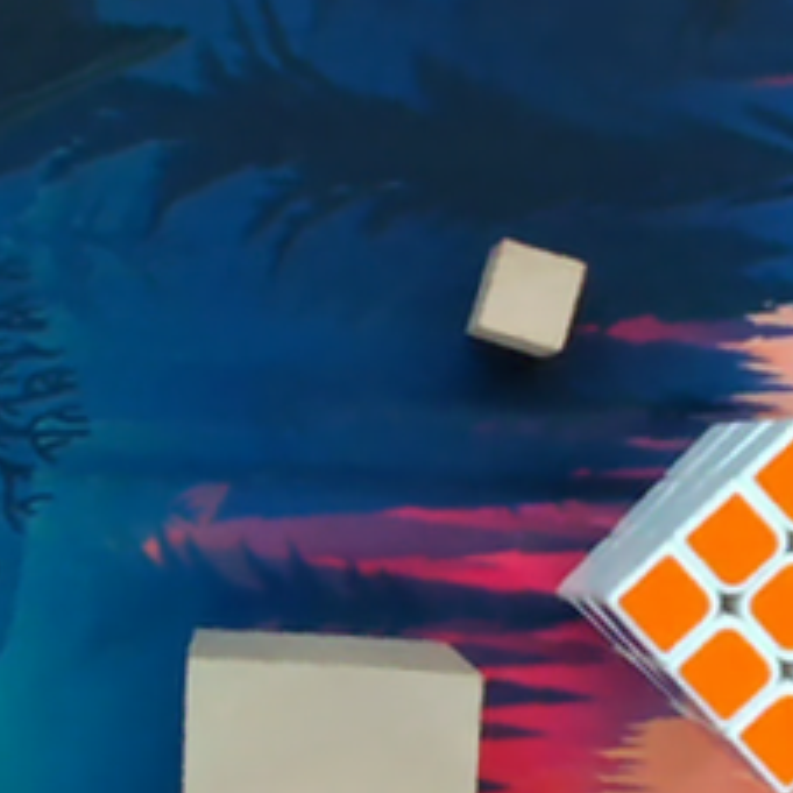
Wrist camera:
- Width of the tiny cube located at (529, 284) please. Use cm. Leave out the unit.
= 2.2
